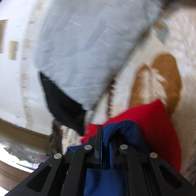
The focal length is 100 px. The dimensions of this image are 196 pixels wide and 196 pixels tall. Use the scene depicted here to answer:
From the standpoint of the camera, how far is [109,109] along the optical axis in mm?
236

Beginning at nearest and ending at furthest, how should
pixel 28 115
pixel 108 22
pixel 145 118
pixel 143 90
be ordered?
pixel 145 118 < pixel 143 90 < pixel 108 22 < pixel 28 115

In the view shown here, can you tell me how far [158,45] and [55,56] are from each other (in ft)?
0.921

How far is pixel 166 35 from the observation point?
11.5cm

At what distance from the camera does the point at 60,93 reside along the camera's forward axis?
362 mm

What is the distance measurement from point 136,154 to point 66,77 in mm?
270

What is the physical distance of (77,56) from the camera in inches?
9.31

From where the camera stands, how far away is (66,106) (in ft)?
1.190

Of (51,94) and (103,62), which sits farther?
(51,94)

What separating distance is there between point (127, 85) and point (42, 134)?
54.31 inches

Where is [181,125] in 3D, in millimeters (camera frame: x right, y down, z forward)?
(89, 28, 73)

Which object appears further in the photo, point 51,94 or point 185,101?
point 51,94

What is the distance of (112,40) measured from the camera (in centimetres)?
18.8

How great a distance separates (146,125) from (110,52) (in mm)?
173

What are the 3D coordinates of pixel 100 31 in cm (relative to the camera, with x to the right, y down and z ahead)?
(0.3, -15.2, 18.6)

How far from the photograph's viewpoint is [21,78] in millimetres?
687

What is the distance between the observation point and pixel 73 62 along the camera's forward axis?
249 millimetres
